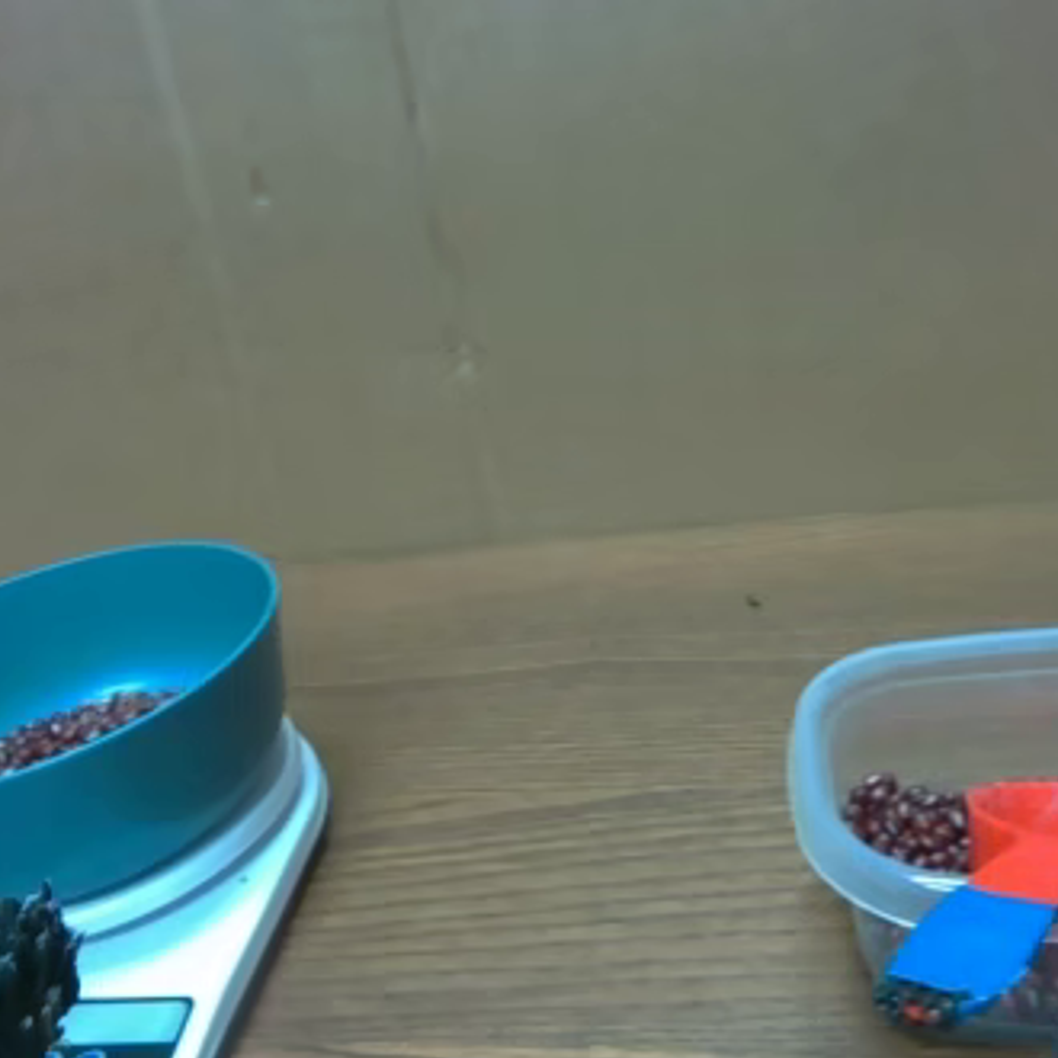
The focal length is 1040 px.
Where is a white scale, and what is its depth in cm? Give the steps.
Pixel: (181, 931)
Edge pixels: (82, 902), (255, 979)
Apparent size = sqrt((255 - 82)**2 + (979 - 902)**2) = 189 px
Actual size ~ 6.2 cm
Distance from the camera = focal length * actual size / apparent size = 1040 * 6.2 / 189 = 34.1 cm
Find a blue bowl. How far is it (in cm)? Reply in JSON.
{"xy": [152, 613], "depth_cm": 43.9}
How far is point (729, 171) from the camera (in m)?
0.544
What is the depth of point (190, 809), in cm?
33.9
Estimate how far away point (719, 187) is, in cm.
54.7
